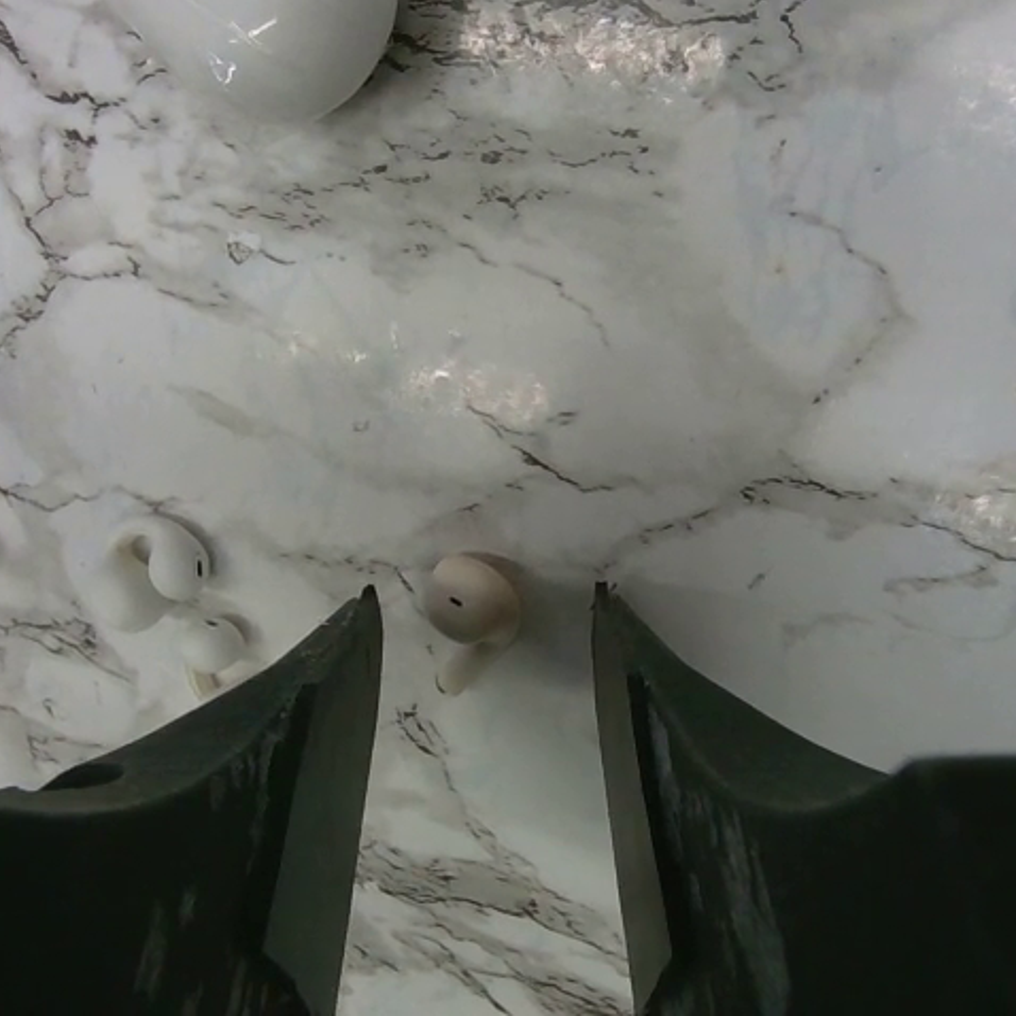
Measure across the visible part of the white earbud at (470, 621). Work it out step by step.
Actual size ~ 1.5 cm
Edges: (437, 628), (520, 612)
Size in pixels = sqrt((520 - 437)**2 + (628 - 612)**2) = 85 px
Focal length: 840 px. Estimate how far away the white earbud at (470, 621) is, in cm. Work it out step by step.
Depth = focal length * actual size / size in pixels = 840 * 1.5 / 85 = 14.8 cm
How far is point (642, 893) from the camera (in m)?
0.096
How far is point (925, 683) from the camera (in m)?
0.138
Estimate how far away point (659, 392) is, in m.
0.135
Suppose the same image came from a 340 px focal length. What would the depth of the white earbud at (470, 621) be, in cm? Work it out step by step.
Depth = focal length * actual size / size in pixels = 340 * 1.5 / 85 = 6.0 cm
